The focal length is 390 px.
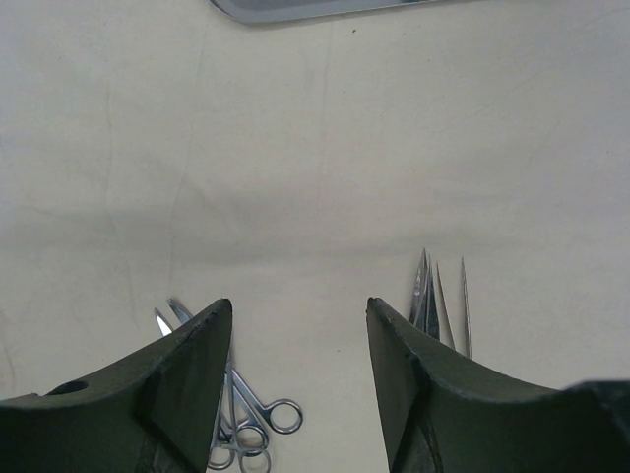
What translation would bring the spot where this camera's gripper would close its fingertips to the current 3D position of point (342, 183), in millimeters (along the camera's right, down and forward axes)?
(22, -61, 106)

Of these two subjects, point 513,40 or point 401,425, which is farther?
point 513,40

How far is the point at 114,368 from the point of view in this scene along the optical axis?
0.277ft

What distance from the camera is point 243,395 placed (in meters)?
0.28

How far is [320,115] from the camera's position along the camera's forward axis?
0.25m

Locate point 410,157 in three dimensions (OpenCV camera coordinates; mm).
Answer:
(59, -54, 252)

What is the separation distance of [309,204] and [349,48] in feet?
0.33

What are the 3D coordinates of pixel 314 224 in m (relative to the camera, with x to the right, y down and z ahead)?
(-0.005, -0.010, 0.259)

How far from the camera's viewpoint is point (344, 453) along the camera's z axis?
297 mm

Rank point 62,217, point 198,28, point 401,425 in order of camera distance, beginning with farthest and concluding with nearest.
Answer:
1. point 62,217
2. point 198,28
3. point 401,425

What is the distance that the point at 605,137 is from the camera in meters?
0.25

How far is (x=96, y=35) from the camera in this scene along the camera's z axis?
23.2 cm

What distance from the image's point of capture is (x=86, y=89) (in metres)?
0.24

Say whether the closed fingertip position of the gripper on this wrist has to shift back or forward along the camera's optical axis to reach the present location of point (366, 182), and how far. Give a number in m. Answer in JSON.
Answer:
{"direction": "forward", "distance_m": 0.106}

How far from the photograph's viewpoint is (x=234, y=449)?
0.956 feet

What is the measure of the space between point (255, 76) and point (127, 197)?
11.5 cm

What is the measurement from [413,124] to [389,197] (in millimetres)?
49

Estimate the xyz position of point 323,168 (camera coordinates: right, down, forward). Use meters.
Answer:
(0.001, -0.046, 0.252)

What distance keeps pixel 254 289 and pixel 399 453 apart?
18.4 centimetres

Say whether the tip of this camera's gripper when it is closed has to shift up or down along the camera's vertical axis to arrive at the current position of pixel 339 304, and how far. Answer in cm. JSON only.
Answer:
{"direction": "down", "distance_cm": 2.2}

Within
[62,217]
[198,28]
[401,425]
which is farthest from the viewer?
[62,217]

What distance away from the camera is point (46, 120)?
24.1cm

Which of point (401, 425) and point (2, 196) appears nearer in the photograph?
point (401, 425)

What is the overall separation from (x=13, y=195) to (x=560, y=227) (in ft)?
1.21

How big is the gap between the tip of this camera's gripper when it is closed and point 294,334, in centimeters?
13.5

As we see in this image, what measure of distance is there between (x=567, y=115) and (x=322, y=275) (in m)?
0.19

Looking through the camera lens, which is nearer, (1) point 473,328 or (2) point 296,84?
(2) point 296,84
